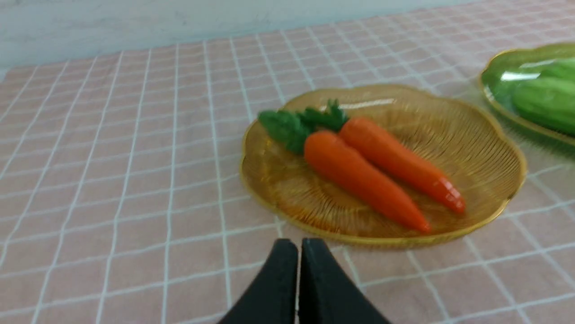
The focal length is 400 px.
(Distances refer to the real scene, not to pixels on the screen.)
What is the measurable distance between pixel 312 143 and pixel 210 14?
42.2 centimetres

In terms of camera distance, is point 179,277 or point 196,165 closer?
point 179,277

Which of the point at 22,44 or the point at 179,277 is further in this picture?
the point at 22,44

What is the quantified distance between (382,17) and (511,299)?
58.8 centimetres

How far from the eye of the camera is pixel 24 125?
53.7 cm

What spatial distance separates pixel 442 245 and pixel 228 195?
0.642 ft

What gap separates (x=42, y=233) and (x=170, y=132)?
177 mm

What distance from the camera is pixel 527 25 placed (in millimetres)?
673

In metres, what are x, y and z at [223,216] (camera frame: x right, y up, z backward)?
(-0.061, -0.045, -0.369)

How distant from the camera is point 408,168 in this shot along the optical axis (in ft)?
1.180

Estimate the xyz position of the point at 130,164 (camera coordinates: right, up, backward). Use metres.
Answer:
(-0.174, 0.003, -0.447)

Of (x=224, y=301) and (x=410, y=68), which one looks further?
(x=410, y=68)

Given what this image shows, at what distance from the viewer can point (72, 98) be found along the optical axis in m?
0.585

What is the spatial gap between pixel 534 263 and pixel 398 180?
125mm

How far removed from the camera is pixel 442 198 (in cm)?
34.2

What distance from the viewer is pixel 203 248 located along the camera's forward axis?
1.121 feet

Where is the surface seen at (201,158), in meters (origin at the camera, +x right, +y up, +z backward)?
(-0.096, 0.010, -0.444)

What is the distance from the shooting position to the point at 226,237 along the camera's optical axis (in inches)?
13.72

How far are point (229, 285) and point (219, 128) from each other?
0.229 m

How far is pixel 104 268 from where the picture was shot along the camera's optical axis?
0.335 metres

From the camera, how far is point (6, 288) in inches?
12.87

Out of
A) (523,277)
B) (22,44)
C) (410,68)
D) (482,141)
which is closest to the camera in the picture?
(523,277)

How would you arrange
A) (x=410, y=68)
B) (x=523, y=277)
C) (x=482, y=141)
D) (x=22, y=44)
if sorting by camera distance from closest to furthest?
(x=523, y=277)
(x=482, y=141)
(x=410, y=68)
(x=22, y=44)
